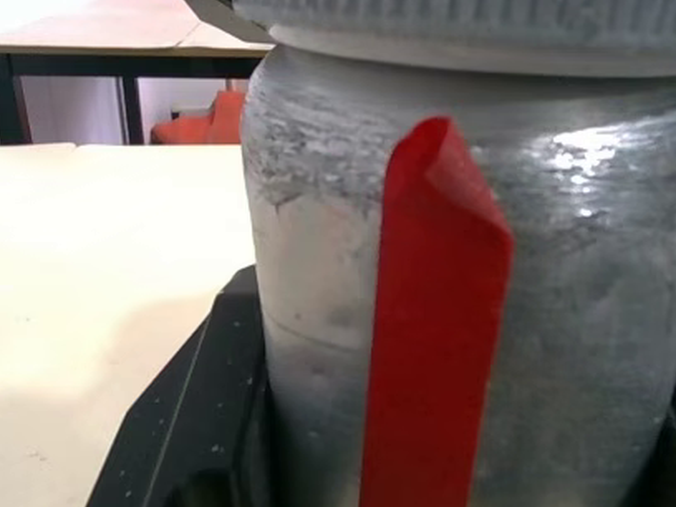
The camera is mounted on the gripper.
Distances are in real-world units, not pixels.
As the crow flies, the spot at (277, 164) to the spot at (466, 478) is 1.3 inches.
The estimated depth of the spot at (673, 426) from the camera is 2.4 inches.
In this image, the depth of the spot at (62, 443) is roughly 11.8 inches.
